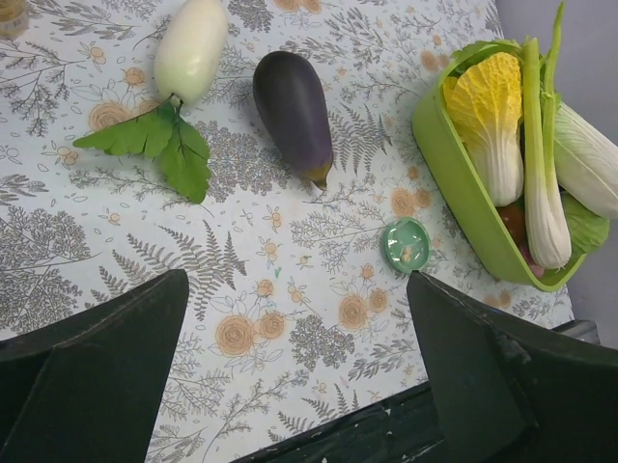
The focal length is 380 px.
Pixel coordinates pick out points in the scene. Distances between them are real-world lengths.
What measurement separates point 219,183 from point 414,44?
419mm

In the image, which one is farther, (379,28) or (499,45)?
(379,28)

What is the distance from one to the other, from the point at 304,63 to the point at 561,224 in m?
0.385

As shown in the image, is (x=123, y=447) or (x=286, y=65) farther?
(x=286, y=65)

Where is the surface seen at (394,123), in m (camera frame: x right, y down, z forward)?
(0.134, -0.160, 0.544)

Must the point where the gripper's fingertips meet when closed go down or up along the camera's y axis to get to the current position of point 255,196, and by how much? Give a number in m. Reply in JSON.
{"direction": "up", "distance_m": 0.060}

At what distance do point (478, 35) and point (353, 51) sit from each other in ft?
1.074

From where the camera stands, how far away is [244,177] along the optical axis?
0.413 m

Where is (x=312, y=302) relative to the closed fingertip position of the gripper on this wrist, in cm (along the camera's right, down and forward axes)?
(1.4, 5.8, 27.6)

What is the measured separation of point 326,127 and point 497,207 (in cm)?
28.7

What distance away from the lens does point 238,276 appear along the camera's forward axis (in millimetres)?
390

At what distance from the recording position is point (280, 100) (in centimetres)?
38.3

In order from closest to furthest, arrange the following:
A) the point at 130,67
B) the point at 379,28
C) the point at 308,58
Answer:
the point at 130,67
the point at 308,58
the point at 379,28

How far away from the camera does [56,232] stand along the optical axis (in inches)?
12.52

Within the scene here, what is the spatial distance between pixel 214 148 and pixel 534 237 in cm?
42.3

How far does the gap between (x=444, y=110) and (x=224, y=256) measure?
32.8cm

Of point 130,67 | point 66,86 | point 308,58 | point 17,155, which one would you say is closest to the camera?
point 17,155

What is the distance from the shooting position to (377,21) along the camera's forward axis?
0.568 metres

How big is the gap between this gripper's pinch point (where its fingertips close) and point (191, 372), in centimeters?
25.0

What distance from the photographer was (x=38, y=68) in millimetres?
334

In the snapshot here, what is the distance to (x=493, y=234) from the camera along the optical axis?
0.510m

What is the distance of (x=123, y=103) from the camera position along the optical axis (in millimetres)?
364

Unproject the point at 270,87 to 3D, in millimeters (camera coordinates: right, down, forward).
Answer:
(-31, -149, 381)

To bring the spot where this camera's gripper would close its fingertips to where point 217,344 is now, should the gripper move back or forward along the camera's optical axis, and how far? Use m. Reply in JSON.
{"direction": "forward", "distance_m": 0.217}

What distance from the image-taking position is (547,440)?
68mm

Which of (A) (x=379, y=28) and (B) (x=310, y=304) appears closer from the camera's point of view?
(B) (x=310, y=304)

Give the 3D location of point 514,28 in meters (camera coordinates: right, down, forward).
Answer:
(0.436, -0.423, 0.766)
